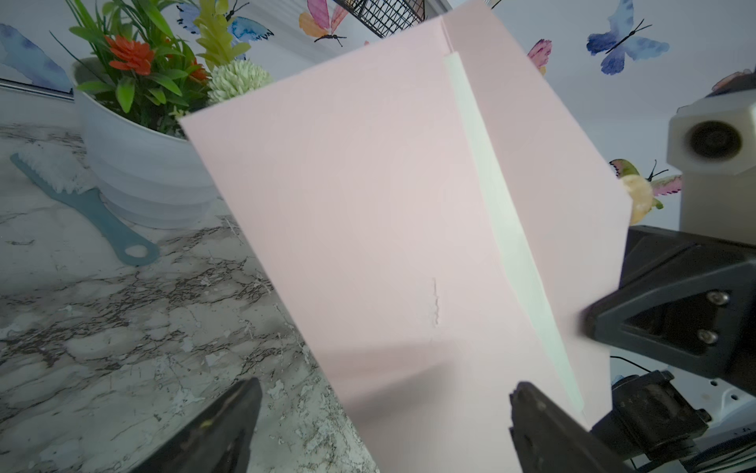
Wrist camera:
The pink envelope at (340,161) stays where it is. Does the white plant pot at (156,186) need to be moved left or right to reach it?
right
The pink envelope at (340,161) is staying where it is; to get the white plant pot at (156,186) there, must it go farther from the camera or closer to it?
closer
